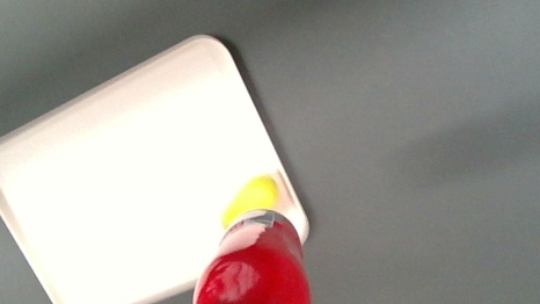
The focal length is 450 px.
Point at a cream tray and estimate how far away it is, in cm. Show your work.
Position in the image: (110, 198)
Endpoints: (92, 89), (187, 290)
Span in the image = √((187 - 92)² + (290 - 89)²) = 222 px
Physical span ≈ 26.6 cm
Depth = focal length × physical span / span in the image = 450 × 26.6 / 222 = 53.9 cm
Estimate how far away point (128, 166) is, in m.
0.531
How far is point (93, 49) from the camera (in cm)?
50.2
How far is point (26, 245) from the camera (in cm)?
58.1
